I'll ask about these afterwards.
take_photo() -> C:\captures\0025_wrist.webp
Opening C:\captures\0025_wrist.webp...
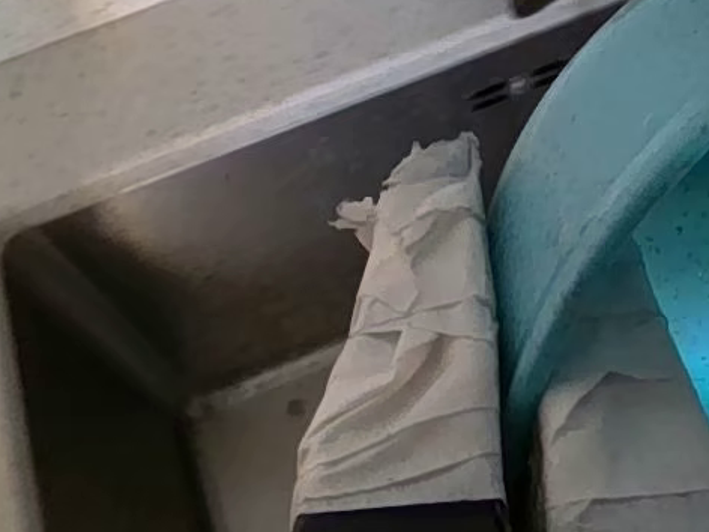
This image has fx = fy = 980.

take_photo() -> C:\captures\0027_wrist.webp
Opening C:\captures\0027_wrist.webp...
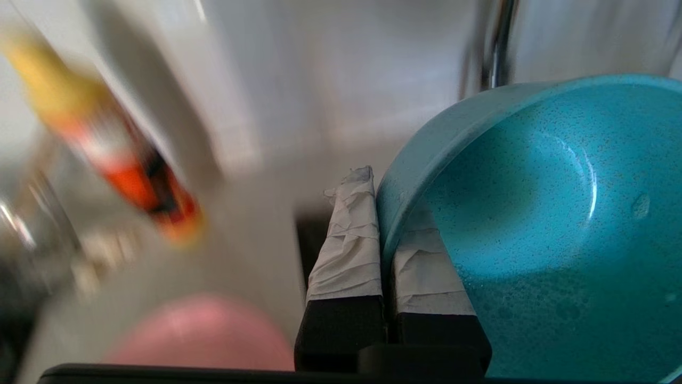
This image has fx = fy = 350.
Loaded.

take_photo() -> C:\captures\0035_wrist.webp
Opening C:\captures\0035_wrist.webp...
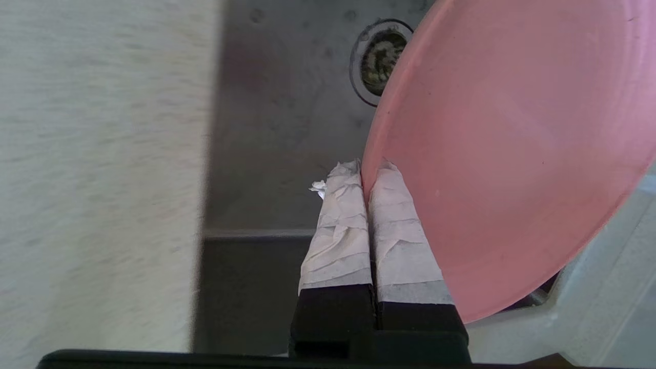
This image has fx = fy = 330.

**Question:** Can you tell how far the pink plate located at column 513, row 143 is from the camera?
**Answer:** Around 18 cm.

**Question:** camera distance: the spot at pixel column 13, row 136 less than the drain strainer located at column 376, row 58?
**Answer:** Yes.

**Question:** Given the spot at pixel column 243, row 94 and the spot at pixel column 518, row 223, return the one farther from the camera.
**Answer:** The spot at pixel column 243, row 94.

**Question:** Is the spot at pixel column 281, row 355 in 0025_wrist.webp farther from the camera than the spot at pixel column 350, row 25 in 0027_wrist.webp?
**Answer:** Yes.

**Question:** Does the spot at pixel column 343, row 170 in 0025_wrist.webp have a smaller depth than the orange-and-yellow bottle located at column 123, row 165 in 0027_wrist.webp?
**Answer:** No.

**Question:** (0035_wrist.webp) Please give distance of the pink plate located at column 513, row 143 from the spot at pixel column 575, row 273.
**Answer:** Around 43 cm.

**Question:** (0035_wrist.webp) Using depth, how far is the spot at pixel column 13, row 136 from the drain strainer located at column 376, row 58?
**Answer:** Around 41 cm.

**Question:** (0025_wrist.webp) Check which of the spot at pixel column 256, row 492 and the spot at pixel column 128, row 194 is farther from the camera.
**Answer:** The spot at pixel column 256, row 492.

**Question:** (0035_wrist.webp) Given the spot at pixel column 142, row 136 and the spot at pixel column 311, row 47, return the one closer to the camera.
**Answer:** The spot at pixel column 142, row 136.

